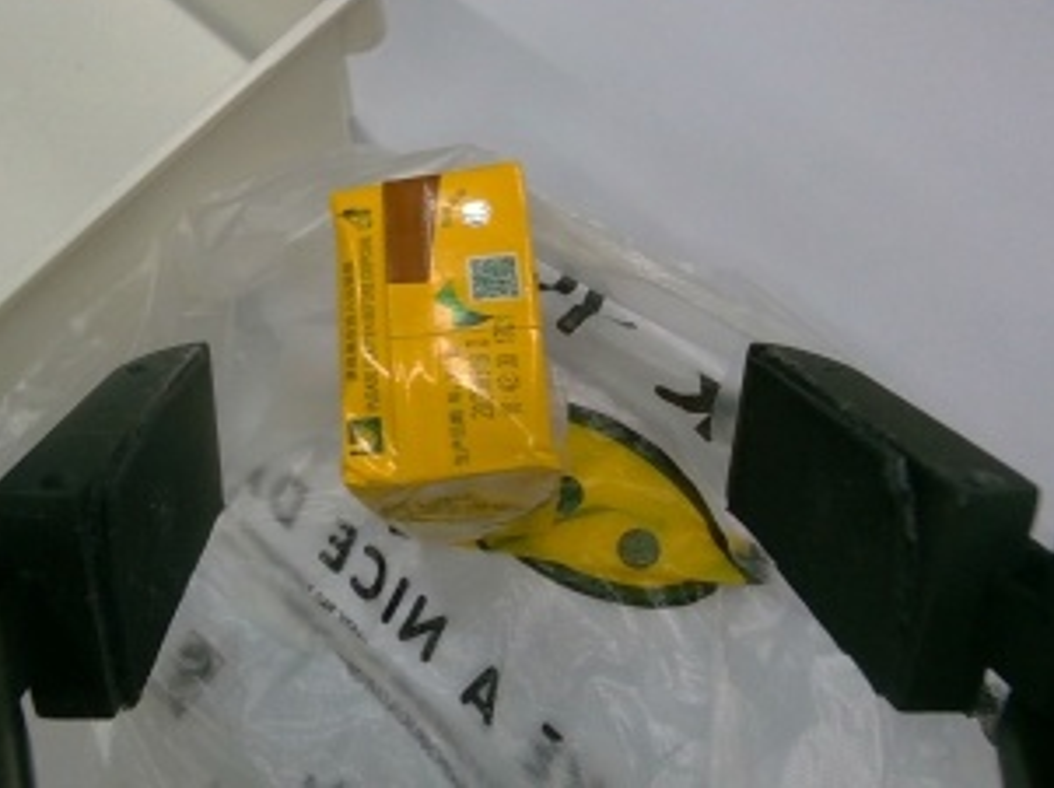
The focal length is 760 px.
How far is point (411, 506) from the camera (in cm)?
16.4
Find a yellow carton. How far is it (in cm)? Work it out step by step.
Pixel: (453, 464)
Edge pixels: (345, 369), (539, 344)
Size in the image = sqrt((539 - 345)^2 + (369 - 344)^2) = 196 px
Actual size: about 3.6 cm
Depth = focal length * actual size / size in the image = 760 * 3.6 / 196 = 14.0 cm
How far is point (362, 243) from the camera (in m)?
0.15
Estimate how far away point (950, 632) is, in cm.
6.9
